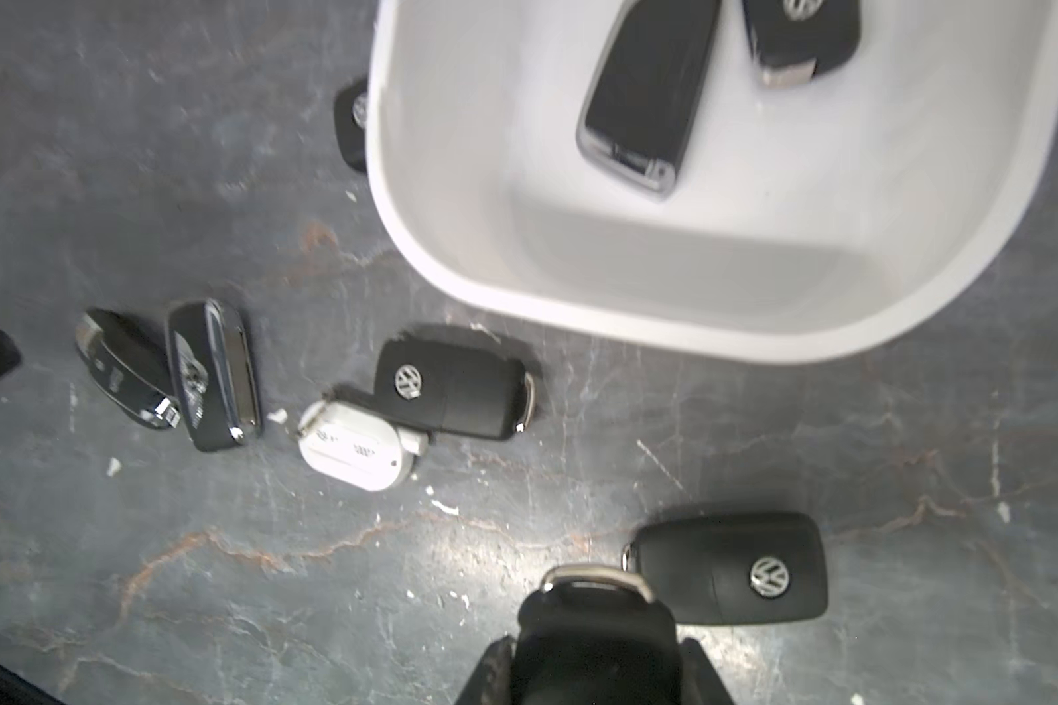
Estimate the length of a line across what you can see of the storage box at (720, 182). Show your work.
Actual size ≈ 15.8 cm
Opposite edges: (369, 182), (1039, 182)
Size in pixels = 1039 - 369 = 670 px
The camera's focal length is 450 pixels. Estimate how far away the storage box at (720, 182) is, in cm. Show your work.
Distance from the camera = focal length · actual size / size in pixels = 450 · 15.8 / 670 = 10.6 cm
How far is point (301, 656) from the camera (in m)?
0.216
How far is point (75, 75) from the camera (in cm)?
25.1
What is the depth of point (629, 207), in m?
0.171
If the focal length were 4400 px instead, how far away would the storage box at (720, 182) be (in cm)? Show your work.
Distance from the camera = focal length · actual size / size in pixels = 4400 · 15.8 / 670 = 103.8 cm
